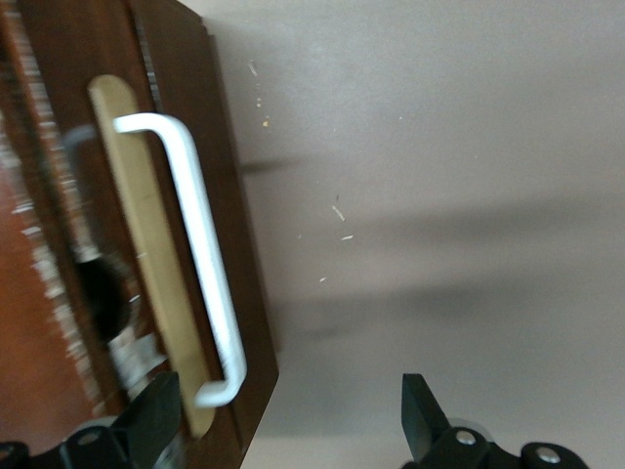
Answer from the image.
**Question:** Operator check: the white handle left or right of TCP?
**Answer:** I'd say left.

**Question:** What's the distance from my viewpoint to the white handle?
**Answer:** Roughly 22 centimeters from the viewpoint.

